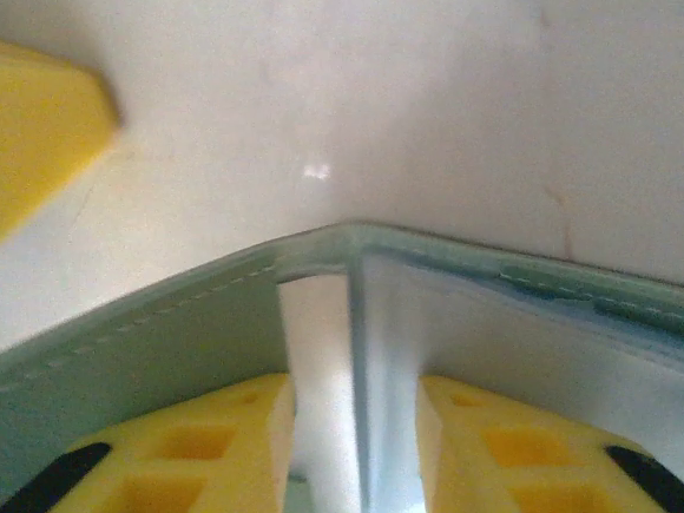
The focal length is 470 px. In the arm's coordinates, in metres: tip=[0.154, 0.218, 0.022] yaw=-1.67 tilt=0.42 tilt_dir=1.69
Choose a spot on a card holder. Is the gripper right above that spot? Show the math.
Card holder: at (152, 326)
Where the gripper would land: (372, 364)
Offset right in the picture ≈ -0.026 m
Offset up in the picture ≈ 0.028 m
Picture right, in the arm's axes = (cos(yaw), sin(yaw)) = (cos(-1.67), sin(-1.67)) = (-0.099, -0.995)
Picture up, in the arm's axes = (-sin(yaw), cos(yaw)) = (0.995, -0.099)
Move = offset right · picture right + offset up · picture up = -0.026 · (-0.099, -0.995) + 0.028 · (0.995, -0.099) = (0.030, 0.023) m
Target = tip + move = (0.154, 0.218) + (0.030, 0.023) = (0.184, 0.241) m
Distance to move = √(0.030² + 0.023²) = 0.038 m
Lined up (within 0.02 m)? 0.038 ≥ 0.02, so no
